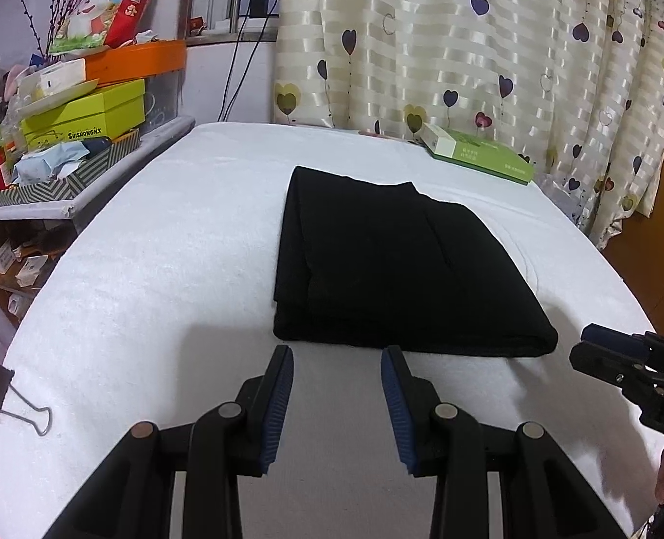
If I'm looking through this camera, how far away is the surface at (399, 420)?
about 3 inches

Could you estimate how far the surface at (205, 334) is from the camera?
about 7 inches

Need the closer of the surface at (356, 210) and the surface at (170, 482) to the camera.
the surface at (170, 482)

In this picture, how far from the camera is the surface at (523, 415)?
about 6 inches

Next: the surface at (164, 364) or the surface at (154, 56), which is closer to the camera?
the surface at (164, 364)

Any idea how far the surface at (170, 482) is from the surface at (164, 364)?
about 5 inches

What distance separates the surface at (154, 56) from the surface at (205, 334)?
about 24 inches

